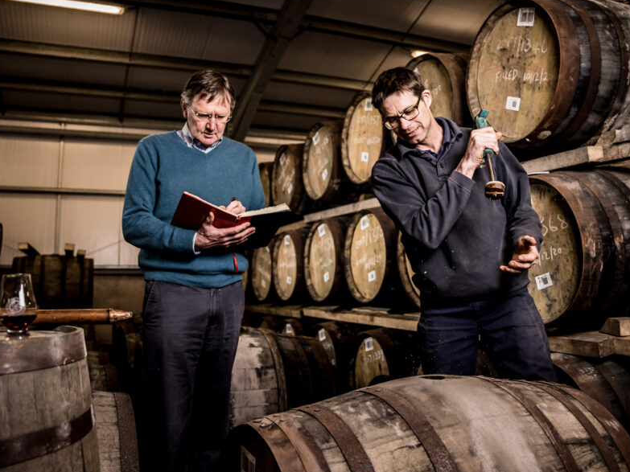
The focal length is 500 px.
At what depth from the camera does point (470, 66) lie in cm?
303

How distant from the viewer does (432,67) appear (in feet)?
11.5

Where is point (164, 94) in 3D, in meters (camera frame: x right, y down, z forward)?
(-3.08, -2.90, 10.20)

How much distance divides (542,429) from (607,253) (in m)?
1.17

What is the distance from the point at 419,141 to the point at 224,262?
1029 millimetres

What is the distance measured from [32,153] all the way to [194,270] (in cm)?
1062

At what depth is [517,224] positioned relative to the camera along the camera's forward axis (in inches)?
82.9

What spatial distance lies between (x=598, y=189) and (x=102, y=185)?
10.9 metres

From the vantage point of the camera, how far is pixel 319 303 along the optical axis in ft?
15.4

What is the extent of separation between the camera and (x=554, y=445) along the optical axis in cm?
147

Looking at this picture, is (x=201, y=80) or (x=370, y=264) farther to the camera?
(x=370, y=264)

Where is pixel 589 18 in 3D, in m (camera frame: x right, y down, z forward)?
(1.43, -1.13, 2.58)

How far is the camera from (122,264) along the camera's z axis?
1133 cm

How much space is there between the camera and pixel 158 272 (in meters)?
2.20

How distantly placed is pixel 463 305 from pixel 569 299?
67cm

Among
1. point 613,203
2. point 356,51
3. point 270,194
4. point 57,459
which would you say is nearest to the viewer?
point 57,459

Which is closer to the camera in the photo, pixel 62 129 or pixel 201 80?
pixel 201 80

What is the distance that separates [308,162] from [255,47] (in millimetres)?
4687

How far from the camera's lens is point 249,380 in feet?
9.71

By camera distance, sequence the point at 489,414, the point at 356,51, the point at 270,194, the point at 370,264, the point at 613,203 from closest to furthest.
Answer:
the point at 489,414 < the point at 613,203 < the point at 370,264 < the point at 270,194 < the point at 356,51

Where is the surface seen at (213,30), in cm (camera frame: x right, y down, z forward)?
(-169, -343, 830)

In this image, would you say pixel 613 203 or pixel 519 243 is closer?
pixel 519 243

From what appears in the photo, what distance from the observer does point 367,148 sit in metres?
4.07
